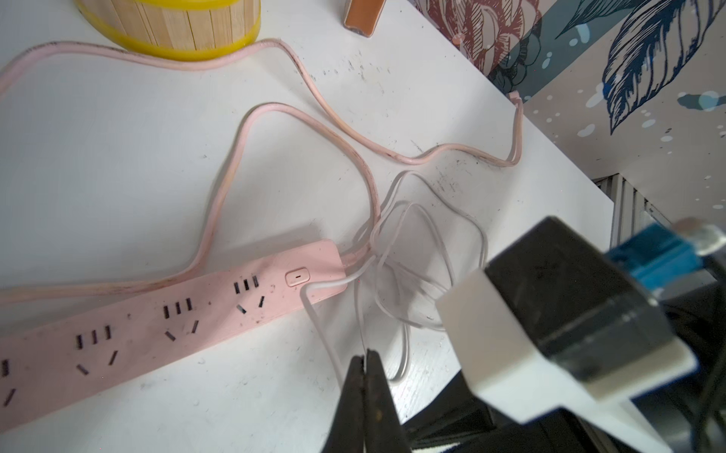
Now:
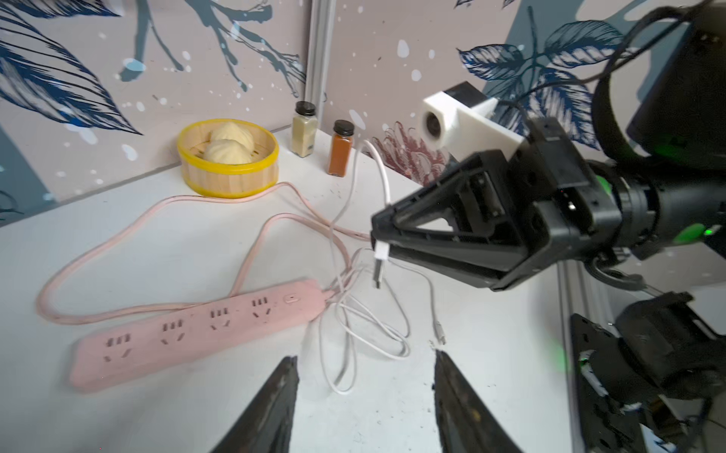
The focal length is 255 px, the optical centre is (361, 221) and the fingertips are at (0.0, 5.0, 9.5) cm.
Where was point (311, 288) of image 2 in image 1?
[327, 255]
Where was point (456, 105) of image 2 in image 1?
out of view
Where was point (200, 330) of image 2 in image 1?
[147, 344]
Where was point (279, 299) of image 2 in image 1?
[278, 280]
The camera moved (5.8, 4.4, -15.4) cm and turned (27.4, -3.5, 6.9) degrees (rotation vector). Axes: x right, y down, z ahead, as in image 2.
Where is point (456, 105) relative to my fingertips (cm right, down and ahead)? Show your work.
In image 1: out of view, so can't triangulate
Depth ≈ 18.8 cm
Right of the camera ≈ 7.0 cm
Down from the camera ≈ -8.0 cm
From the fingertips = (right, down, depth) - fingertips = (7.0, -8.0, 18.8) - (0.0, 5.0, 9.5) = (7.0, -13.0, 9.3) cm
If I closed now, would that point be between the fingertips? no
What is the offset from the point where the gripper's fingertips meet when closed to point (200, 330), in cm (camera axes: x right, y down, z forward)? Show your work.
In image 1: (147, 344)
Lens distortion: small
With the camera's turn undone = (147, 344) rotated by (-27.4, 3.5, -6.9) degrees = (103, 587)
Disparity in y = 587 - 330 = 257 px
Pixels from centre = 587 - 221 = 366 px
Depth = (focal length × move down - pixels from centre × move ahead) / disparity = (255 × 4.4 - 366 × (-15.4)) / 257 = (1122 - (-5636.4)) / 257 = 6758.4 / 257 = 26.3 cm
Right of the camera ≈ -16.6 cm
Down from the camera ≈ 10.6 cm
From the fingertips = (right, down, depth) - fingertips = (-16.6, 10.6, 26.3) - (0.0, 5.0, 9.5) = (-16.6, 5.6, 16.8) cm
If I closed now, would that point be between the fingertips? no
